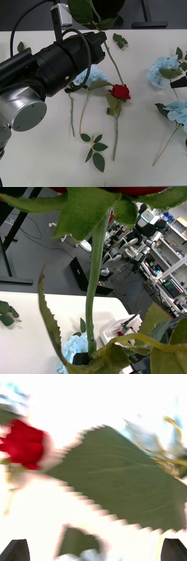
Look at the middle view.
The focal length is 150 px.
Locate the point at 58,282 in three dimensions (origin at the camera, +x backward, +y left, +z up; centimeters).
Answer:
(-207.8, 47.4, -3.5)

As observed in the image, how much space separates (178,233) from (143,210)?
13.307ft

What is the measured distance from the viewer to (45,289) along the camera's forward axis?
1.817 meters

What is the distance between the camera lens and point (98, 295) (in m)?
2.609

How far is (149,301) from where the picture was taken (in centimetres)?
427.9

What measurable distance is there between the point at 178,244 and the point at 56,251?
4680 millimetres

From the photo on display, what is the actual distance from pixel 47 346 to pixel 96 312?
1.179 ft

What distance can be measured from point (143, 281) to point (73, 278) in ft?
11.756

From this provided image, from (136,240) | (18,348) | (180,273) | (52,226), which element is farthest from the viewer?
(180,273)

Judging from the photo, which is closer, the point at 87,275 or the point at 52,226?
the point at 87,275

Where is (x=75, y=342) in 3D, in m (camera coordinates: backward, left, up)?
(-0.460, 0.054, -0.188)

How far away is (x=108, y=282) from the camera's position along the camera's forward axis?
9.195 ft

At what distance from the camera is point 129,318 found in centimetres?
73.6

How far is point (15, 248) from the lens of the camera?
1.915 meters

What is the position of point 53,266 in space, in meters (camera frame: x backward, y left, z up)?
(-2.256, 0.583, 0.204)

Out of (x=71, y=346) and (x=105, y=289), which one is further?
(x=105, y=289)

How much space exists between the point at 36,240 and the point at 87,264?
902 millimetres

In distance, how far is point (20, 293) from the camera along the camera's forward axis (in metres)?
0.535

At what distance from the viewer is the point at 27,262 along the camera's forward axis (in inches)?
75.07

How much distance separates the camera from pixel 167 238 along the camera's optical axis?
18.593 ft

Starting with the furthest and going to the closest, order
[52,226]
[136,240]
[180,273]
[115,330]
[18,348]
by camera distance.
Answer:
[180,273] → [52,226] → [136,240] → [115,330] → [18,348]

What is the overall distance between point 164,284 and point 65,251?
2.078 m

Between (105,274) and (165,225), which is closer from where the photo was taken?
(165,225)
